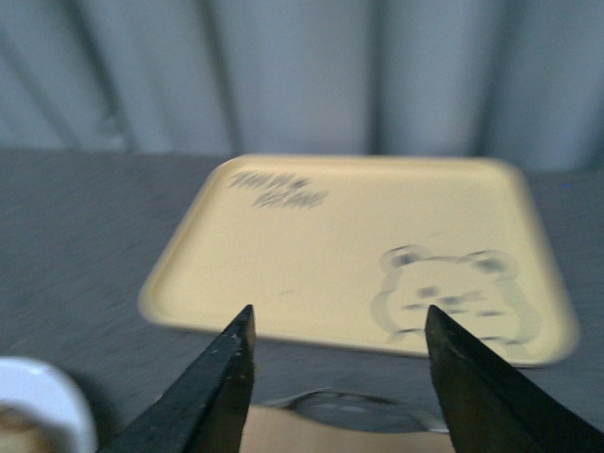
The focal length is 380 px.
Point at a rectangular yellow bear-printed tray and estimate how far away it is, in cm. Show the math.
Location: (341, 247)
Opposite edges: (177, 231), (555, 267)
Apparent size = √((555 - 177)² + (267 - 231)²) = 380 px
Physical size ≈ 32.7 cm
Depth = focal length · physical size / apparent size = 380 · 32.7 / 380 = 32.7 cm
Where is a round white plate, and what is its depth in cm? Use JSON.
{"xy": [34, 387], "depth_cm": 24.3}
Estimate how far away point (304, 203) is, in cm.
38.5
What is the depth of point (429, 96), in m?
0.368
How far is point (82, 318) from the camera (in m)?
0.315
